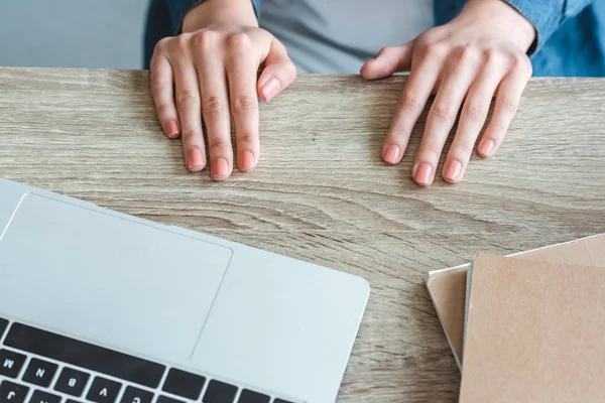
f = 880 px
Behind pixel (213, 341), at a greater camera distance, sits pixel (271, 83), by 93mm.
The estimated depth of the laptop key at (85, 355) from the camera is 499mm.
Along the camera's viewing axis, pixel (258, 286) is 521mm out.
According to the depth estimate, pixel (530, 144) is 575mm from the camera.
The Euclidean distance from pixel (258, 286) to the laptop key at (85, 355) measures 106mm.
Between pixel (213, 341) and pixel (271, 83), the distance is 188mm.
